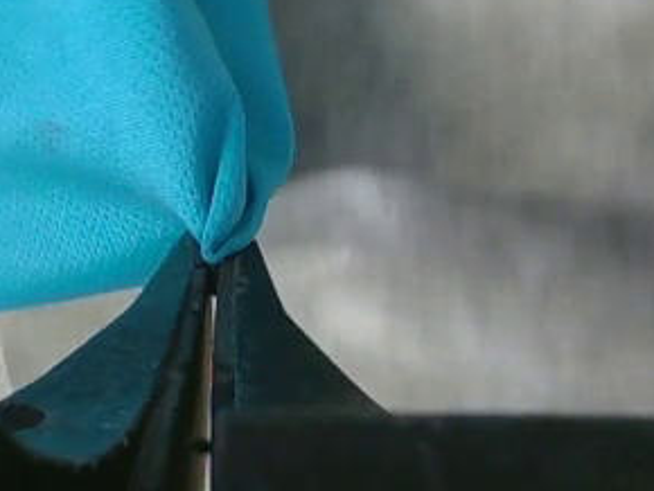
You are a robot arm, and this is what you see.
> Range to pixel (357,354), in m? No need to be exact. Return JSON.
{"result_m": 0.19}
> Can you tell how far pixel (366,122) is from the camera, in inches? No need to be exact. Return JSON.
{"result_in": 7}
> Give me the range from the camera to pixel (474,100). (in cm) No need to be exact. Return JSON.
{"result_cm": 16}
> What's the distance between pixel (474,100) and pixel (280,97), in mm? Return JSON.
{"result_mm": 35}
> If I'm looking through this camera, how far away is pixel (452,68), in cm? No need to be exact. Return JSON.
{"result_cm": 16}
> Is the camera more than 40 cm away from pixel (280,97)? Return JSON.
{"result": false}
